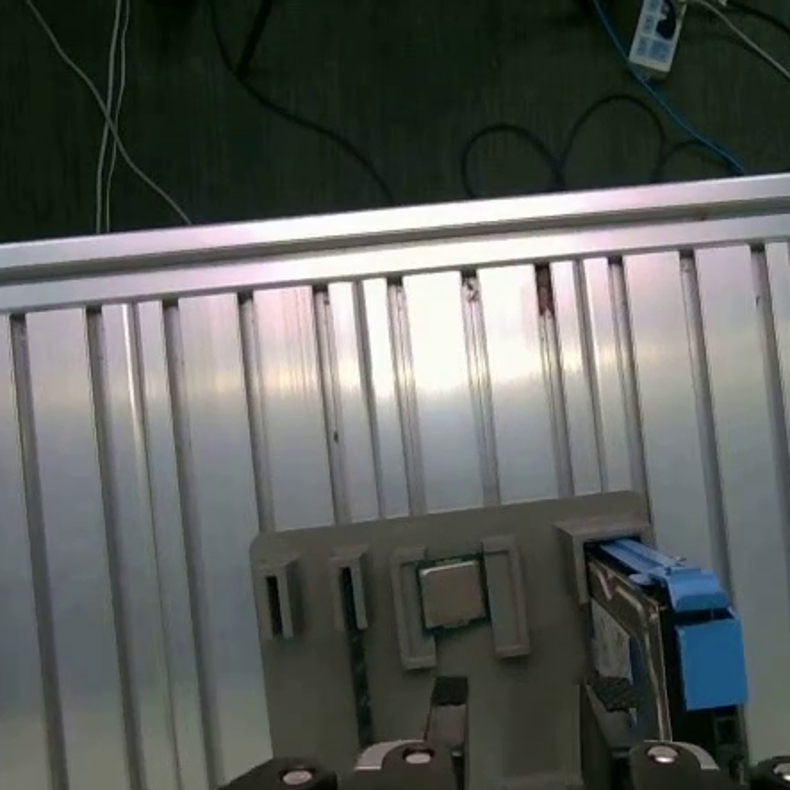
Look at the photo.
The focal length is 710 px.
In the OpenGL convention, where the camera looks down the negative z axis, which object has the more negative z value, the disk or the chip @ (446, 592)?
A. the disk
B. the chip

B

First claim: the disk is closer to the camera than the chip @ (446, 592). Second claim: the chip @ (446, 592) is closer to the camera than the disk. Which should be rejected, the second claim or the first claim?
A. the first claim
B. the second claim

B

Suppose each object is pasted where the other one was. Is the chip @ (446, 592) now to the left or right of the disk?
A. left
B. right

B

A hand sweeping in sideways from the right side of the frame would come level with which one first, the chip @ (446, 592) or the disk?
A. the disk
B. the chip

A

